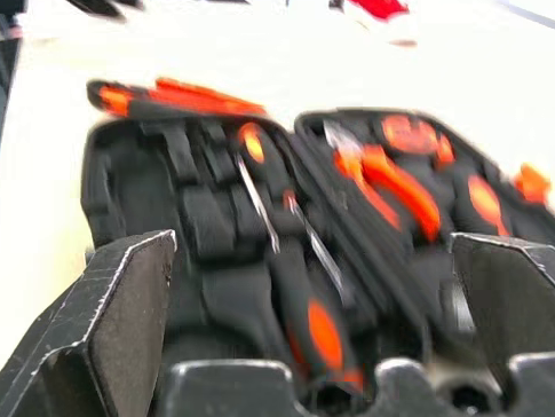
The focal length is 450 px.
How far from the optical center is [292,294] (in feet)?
0.717

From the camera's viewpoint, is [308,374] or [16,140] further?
[16,140]

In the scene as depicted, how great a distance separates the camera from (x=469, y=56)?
0.696m

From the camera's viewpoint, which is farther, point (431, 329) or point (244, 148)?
point (244, 148)

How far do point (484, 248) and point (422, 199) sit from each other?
21.7 centimetres

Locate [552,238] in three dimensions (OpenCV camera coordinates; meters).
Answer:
(0.177, 0.019, 0.289)

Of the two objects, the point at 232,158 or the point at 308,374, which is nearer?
the point at 308,374

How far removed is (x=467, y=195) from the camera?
1.005 feet

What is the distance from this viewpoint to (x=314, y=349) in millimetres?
194

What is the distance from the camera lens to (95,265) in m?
0.073

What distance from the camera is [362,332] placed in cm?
21.7

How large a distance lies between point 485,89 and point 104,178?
503 millimetres

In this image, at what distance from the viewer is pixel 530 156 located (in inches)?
17.51

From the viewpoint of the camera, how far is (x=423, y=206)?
29.3 centimetres

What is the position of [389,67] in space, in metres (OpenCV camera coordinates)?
(0.146, -0.184, 0.597)

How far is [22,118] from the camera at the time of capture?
359 millimetres

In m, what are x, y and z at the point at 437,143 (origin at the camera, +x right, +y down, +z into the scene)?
(0.129, -0.052, 0.366)

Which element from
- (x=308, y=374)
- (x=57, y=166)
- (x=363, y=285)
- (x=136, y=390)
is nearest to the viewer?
(x=136, y=390)

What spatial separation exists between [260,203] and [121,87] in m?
0.196

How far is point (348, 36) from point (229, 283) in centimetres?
56.7

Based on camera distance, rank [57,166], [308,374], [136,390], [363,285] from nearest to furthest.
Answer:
[136,390] → [308,374] → [363,285] → [57,166]

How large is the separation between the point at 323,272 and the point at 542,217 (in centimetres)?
16.9

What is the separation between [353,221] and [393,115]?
0.163 meters
